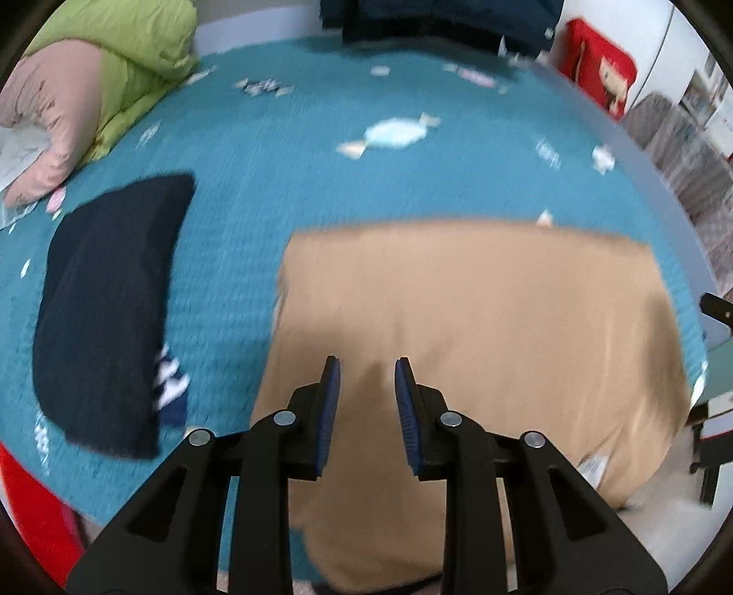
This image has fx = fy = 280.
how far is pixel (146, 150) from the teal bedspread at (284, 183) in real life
Approximately 13.0 in

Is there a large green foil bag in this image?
No

